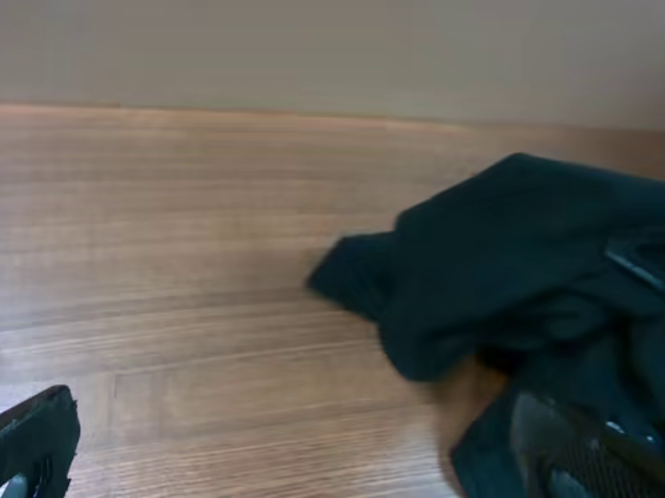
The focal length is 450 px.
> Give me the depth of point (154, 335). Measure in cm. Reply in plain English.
The range from the camera to point (154, 335) is 34.8 cm.
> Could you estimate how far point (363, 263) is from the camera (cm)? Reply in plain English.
In this image, the depth of point (363, 263) is roughly 40.0 cm.
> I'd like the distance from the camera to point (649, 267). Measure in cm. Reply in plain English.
From where the picture was taken, point (649, 267) is about 24.5 cm away.
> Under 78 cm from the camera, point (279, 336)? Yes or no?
Yes.
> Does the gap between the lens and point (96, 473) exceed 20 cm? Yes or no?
Yes.
